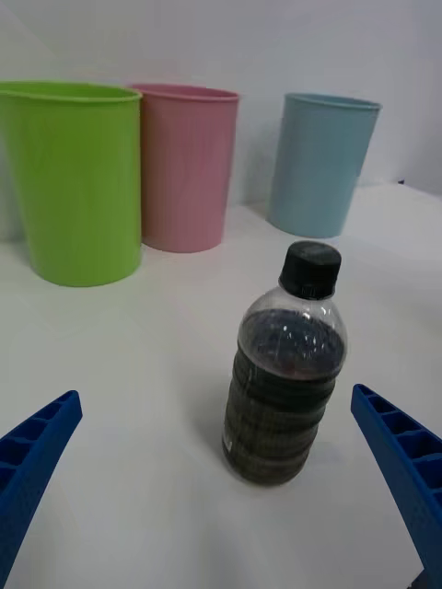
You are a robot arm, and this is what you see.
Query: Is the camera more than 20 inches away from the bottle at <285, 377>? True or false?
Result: False.
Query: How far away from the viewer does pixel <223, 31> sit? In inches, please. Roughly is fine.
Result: 23 inches.
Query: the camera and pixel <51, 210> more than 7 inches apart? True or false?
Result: True.
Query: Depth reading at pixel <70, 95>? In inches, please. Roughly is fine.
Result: 19 inches.
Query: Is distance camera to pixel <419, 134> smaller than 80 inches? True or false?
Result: True.
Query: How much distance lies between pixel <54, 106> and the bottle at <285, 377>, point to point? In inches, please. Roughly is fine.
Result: 13 inches.
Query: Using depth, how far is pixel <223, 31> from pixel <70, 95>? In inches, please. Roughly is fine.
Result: 11 inches.
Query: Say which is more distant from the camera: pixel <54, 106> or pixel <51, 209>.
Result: Pixel <51, 209>.
